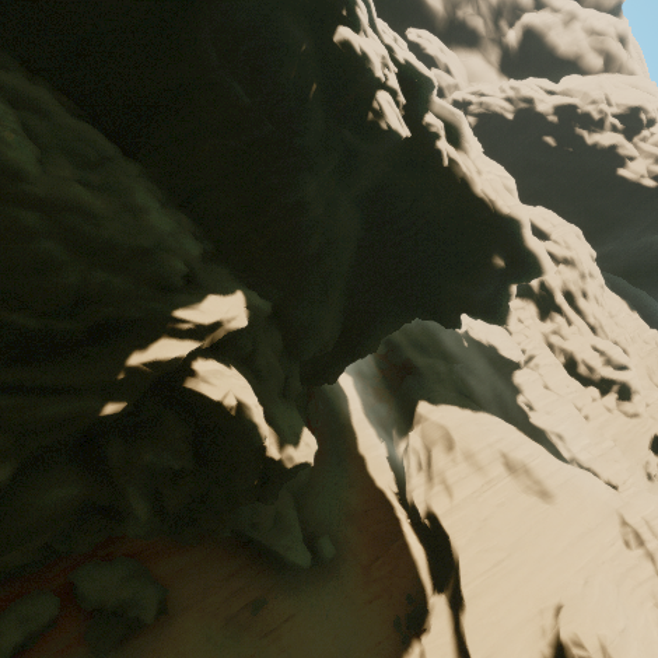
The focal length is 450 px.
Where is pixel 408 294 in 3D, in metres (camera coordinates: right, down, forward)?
(4.41, -1.79, 24.45)

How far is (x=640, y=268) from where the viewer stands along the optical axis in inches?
2737

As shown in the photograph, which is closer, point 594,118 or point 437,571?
point 437,571

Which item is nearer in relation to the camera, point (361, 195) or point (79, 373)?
point (79, 373)

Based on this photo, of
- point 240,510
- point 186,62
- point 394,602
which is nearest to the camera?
point 186,62

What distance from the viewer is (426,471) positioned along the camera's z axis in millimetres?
31568

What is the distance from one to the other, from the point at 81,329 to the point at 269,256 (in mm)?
7724

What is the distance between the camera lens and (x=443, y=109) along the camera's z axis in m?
21.4

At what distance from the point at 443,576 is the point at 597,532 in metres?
9.96

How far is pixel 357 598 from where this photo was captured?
78.8ft

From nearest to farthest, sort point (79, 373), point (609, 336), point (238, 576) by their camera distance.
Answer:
1. point (79, 373)
2. point (238, 576)
3. point (609, 336)

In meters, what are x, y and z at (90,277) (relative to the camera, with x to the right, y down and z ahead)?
(-5.75, -1.18, 11.53)

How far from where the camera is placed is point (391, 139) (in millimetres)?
17709

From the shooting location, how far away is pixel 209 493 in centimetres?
1431

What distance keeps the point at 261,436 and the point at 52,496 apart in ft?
17.8

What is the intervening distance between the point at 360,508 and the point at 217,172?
22838 mm

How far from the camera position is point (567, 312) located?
144 ft

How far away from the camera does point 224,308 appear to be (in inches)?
536

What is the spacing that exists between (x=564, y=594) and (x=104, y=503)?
73.5 ft

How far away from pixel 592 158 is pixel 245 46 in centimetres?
6077

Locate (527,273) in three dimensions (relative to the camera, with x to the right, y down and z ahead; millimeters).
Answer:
(11204, -3034, 24660)

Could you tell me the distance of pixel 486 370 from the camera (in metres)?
40.6

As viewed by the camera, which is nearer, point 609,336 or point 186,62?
point 186,62
